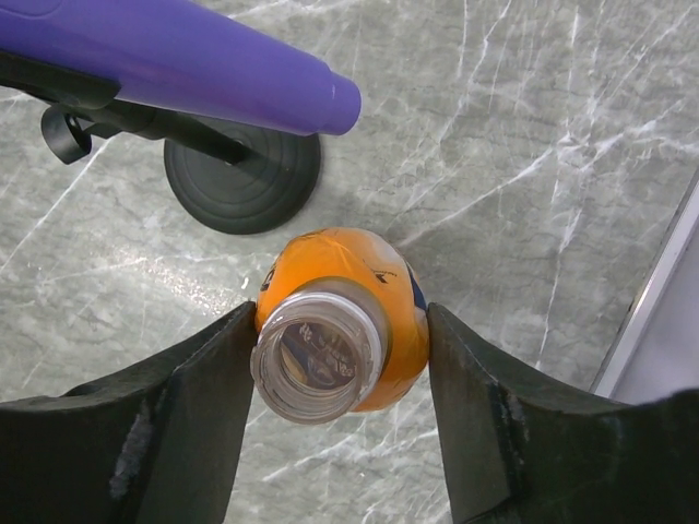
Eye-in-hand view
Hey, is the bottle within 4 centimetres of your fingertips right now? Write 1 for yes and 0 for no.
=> 1
